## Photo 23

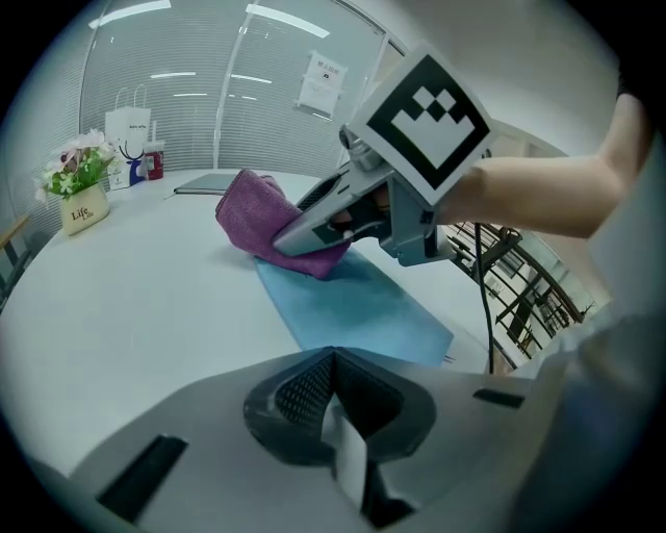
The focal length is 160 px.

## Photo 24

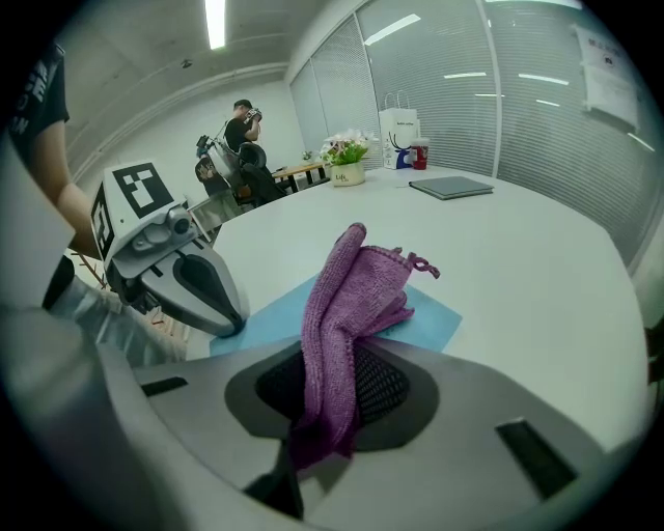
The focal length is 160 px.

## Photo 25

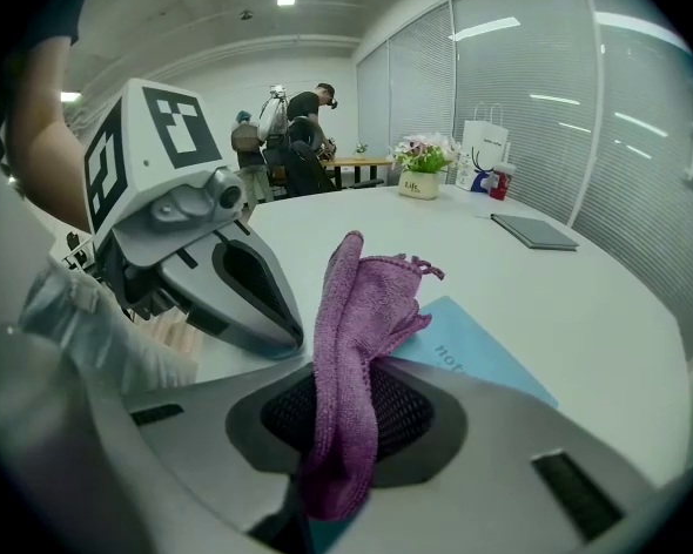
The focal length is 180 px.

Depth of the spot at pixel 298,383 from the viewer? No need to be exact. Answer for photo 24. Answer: ~0.07 meters.
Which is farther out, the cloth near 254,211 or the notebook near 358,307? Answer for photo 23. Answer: The notebook.
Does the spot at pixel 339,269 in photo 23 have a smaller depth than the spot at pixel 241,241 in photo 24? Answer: Yes.
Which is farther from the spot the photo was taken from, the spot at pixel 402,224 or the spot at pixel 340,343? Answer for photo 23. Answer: The spot at pixel 340,343.
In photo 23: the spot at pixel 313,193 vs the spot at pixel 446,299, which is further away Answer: The spot at pixel 446,299.
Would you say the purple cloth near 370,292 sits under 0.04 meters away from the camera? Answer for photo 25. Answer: No.
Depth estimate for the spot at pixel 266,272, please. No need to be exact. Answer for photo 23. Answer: ~0.16 meters.
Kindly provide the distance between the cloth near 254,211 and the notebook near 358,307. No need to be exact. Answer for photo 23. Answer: ~0.14 meters.
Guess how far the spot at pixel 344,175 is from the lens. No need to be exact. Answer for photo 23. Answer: ~0.12 meters.
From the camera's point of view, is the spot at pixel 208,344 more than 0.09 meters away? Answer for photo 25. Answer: Yes.
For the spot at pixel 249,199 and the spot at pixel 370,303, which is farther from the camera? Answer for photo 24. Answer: The spot at pixel 249,199.
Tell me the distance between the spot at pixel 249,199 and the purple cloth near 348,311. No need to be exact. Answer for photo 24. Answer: ~3.35 meters.
